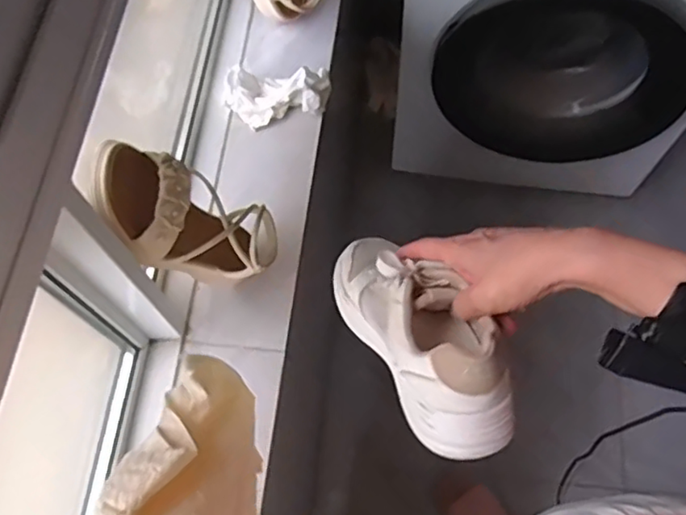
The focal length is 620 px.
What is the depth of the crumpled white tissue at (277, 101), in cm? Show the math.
Edges: (224, 96), (328, 98)
Real span parallel to the image plane ≈ 14.6 cm
Span in pixels = sqrt((328 - 224)^2 + (98 - 96)^2) = 104 px
Distance from the camera = focal length * real span / span in pixels = 620 * 14.6 / 104 = 87.0 cm
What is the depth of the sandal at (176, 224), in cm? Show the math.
Edges: (94, 163), (275, 259)
Real span parallel to the image plane ≈ 21.6 cm
Span in pixels = sqrt((275 - 94)^2 + (259 - 163)^2) = 205 px
Distance from the camera = focal length * real span / span in pixels = 620 * 21.6 / 205 = 65.3 cm
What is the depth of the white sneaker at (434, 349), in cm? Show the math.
Edges: (365, 237), (498, 451)
Real span parallel to the image plane ≈ 21.3 cm
Span in pixels = sqrt((498 - 365)^2 + (451 - 237)^2) = 252 px
Distance from the camera = focal length * real span / span in pixels = 620 * 21.3 / 252 = 52.4 cm
